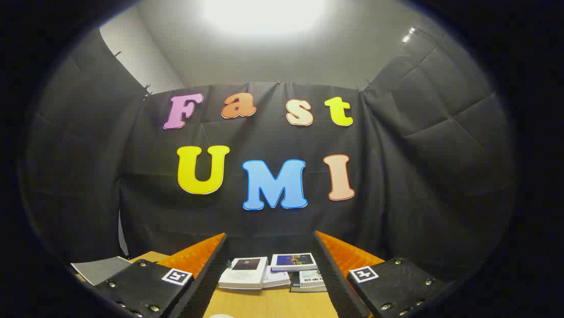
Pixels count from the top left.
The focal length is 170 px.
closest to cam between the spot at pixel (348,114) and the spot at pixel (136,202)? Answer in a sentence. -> The spot at pixel (136,202) sits closer.
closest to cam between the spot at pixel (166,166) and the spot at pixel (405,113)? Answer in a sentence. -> The spot at pixel (405,113) sits closer.
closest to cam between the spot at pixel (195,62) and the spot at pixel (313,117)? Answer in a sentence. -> The spot at pixel (313,117) sits closer.
